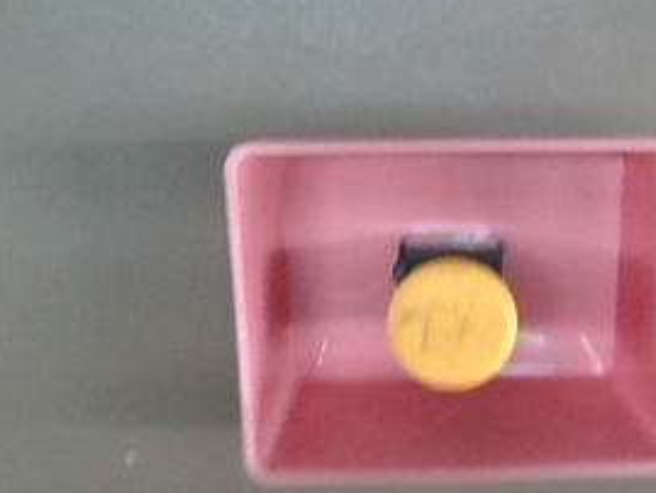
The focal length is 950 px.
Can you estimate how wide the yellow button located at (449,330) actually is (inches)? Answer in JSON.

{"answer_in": 1.5}

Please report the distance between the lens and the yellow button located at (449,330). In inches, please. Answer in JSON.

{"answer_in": 11.0}

